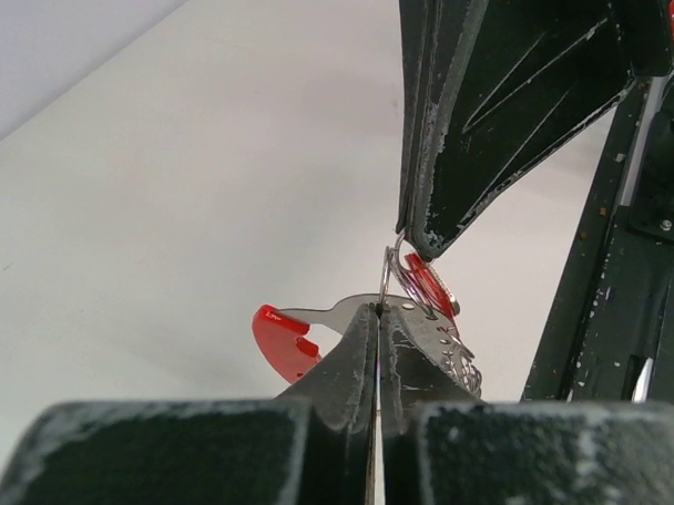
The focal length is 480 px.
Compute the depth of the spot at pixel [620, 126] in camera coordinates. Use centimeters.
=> approximately 55.9 centimeters
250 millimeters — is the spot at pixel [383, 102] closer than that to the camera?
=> no
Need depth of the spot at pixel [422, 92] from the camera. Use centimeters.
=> approximately 12.7 centimeters
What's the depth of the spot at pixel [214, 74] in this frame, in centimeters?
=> approximately 69.9 centimeters
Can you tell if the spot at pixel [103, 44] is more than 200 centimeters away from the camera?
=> no
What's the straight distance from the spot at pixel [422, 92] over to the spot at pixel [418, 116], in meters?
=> approximately 0.006 meters
